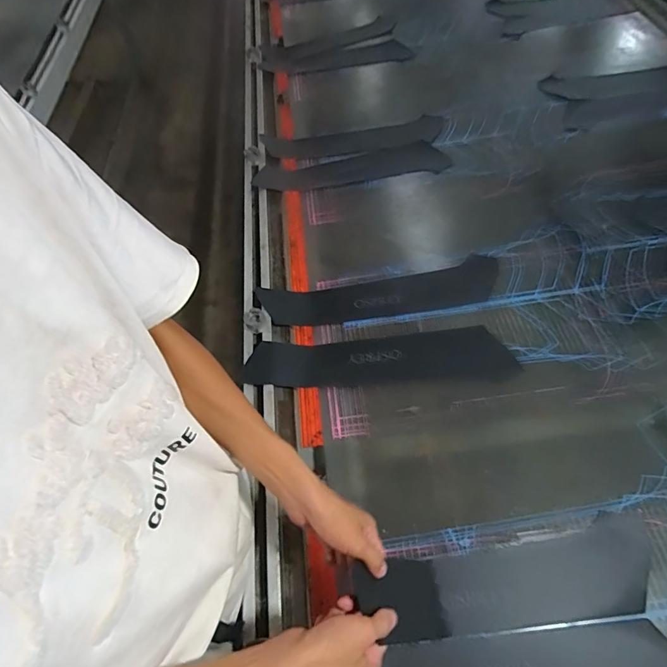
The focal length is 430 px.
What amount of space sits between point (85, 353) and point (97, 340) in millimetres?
11

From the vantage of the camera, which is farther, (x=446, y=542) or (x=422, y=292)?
(x=422, y=292)

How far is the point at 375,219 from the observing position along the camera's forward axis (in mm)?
918

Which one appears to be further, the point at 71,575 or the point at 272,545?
the point at 272,545

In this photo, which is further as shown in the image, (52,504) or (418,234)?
(418,234)

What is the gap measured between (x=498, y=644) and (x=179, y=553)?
410 mm

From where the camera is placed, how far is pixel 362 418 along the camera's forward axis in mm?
701

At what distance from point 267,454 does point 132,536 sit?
0.16 m

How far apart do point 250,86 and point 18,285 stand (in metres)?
1.24

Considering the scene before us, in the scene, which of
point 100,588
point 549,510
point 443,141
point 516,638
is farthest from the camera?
point 443,141

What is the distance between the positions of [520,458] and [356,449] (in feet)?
0.81

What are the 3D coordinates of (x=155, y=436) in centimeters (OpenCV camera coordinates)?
(-14.5, 8.4, 35.5)

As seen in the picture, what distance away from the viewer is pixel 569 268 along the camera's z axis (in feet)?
2.68

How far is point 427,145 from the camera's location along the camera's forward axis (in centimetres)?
104.3

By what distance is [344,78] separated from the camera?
1286 millimetres

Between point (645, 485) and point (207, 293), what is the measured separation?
5.616ft

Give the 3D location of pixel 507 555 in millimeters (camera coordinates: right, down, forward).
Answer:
(234, 298, 579)

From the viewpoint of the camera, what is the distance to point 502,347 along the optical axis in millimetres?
744

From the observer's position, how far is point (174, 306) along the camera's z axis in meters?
0.41

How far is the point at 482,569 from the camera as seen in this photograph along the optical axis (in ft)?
1.88

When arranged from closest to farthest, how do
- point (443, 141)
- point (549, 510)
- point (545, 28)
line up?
point (549, 510) → point (443, 141) → point (545, 28)

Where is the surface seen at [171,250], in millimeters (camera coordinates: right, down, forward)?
(-148, -76, 399)

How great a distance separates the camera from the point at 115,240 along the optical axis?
33.5 cm
